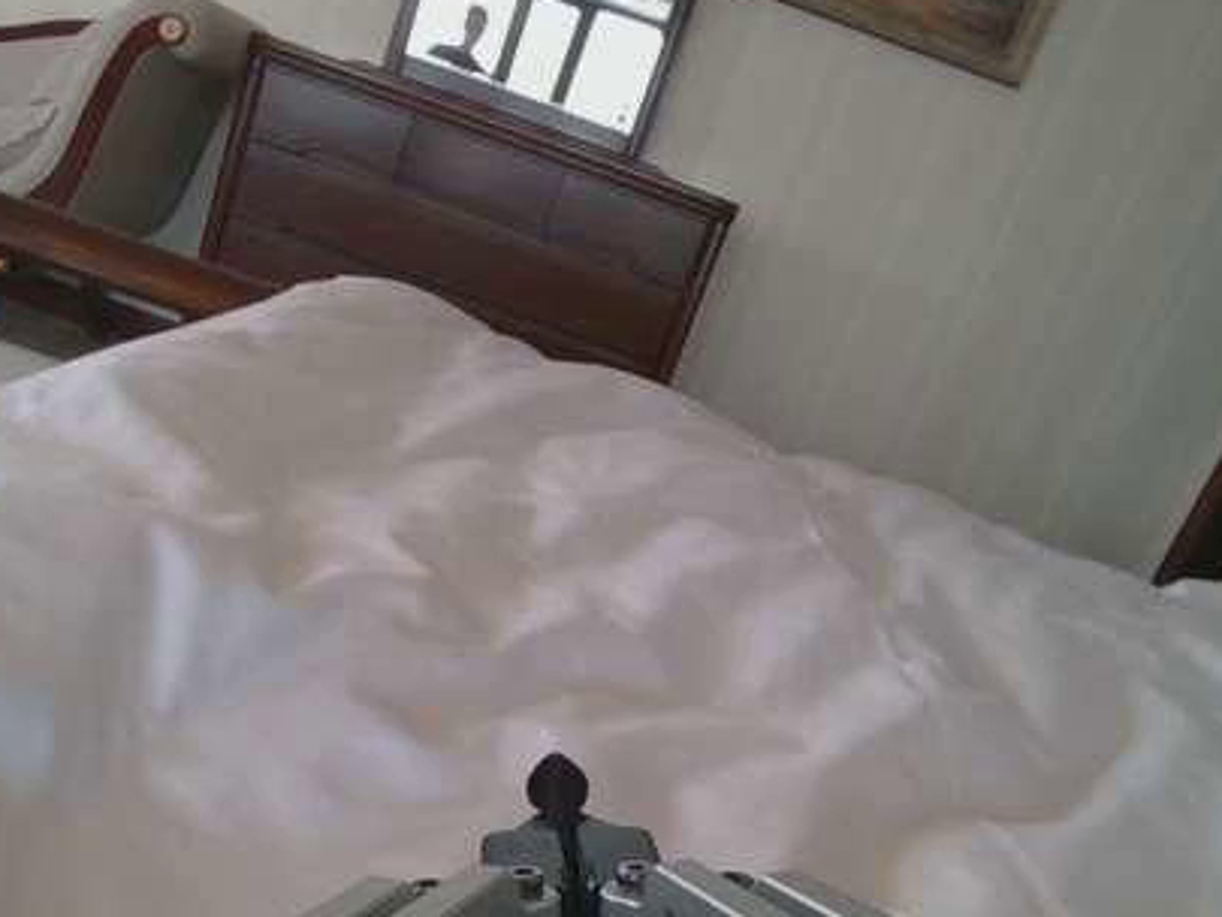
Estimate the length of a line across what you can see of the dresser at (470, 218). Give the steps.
Physical size ~ 112.1 cm
Opposite edges: (230, 147), (704, 288)
Size in pixels = sqrt((704 - 230)**2 + (288 - 147)**2) = 495 px
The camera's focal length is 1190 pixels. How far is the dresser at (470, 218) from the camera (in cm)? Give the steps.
Depth = focal length * physical size / size in pixels = 1190 * 112.1 / 495 = 269.5 cm
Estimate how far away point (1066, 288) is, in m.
3.145
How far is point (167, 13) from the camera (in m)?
2.359
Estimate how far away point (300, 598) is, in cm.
43.4
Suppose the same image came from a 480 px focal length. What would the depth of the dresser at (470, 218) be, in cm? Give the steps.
Depth = focal length * physical size / size in pixels = 480 * 112.1 / 495 = 108.7 cm
